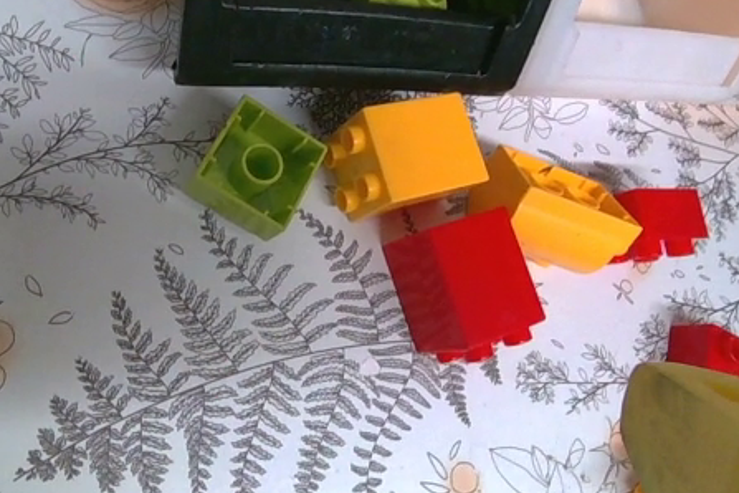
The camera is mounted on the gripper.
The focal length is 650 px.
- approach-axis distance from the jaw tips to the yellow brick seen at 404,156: 11 centimeters
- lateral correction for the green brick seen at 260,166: left
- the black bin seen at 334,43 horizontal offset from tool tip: right by 1 centimeter
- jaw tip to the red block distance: 12 centimeters
